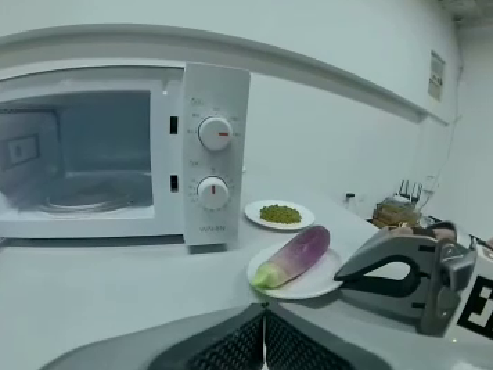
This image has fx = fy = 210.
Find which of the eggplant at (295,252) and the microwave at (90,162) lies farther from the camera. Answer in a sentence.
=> Between the eggplant at (295,252) and the microwave at (90,162), the one lying at greater depth is the microwave.
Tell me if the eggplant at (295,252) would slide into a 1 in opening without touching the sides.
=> no
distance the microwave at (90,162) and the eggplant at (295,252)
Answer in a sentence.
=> The Euclidean distance from the microwave at (90,162) to the eggplant at (295,252) measures 54.6 cm.
